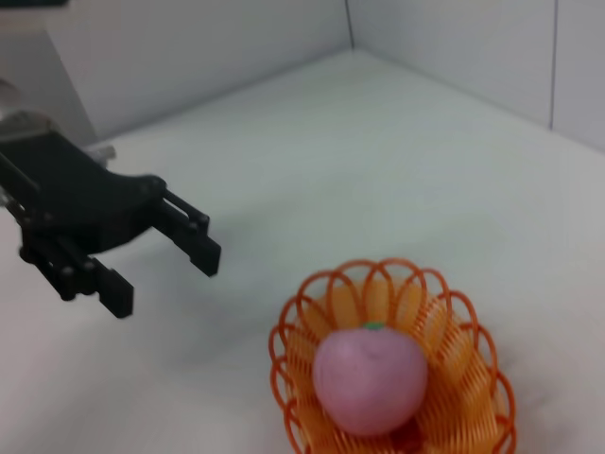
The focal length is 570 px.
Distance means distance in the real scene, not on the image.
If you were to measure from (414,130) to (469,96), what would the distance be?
90 millimetres

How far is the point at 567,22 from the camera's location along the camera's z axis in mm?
485

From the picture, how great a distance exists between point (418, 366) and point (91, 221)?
0.640ft

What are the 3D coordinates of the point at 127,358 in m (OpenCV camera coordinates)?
(-0.135, 0.097, 0.430)

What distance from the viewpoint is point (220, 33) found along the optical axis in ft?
2.57

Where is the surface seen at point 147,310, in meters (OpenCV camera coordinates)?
(-0.131, 0.067, 0.471)

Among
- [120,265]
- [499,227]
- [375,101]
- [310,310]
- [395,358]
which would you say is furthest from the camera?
[375,101]

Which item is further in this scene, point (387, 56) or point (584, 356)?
point (387, 56)

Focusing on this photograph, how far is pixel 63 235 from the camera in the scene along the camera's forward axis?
0.983 ft

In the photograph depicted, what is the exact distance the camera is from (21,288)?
536 millimetres

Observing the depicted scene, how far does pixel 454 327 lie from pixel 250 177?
327mm

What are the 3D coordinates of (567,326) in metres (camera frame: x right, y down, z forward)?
(0.166, 0.063, 0.371)

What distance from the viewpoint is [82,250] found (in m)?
0.30

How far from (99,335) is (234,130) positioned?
1.132ft

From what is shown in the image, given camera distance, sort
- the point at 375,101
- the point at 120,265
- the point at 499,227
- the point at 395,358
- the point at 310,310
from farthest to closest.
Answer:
the point at 375,101, the point at 120,265, the point at 499,227, the point at 310,310, the point at 395,358

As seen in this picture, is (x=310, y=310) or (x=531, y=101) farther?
(x=531, y=101)

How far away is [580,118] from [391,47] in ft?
1.04

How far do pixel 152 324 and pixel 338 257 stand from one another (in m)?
0.16

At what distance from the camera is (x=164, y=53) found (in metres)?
0.77

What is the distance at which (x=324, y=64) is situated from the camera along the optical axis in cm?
84.3

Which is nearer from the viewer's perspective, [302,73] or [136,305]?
[136,305]

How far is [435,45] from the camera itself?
67.6cm

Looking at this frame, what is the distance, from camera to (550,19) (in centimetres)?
50.1
